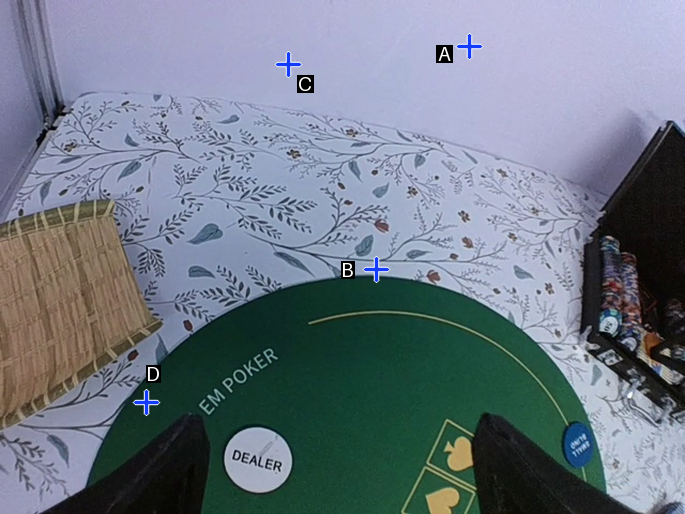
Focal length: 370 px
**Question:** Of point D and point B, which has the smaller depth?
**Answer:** point D

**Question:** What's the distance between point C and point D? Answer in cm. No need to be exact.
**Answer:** 38 centimeters

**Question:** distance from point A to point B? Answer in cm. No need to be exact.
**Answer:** 29 centimeters

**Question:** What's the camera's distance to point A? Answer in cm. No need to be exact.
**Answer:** 37 centimeters

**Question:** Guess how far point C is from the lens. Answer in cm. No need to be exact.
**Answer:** 39 centimeters

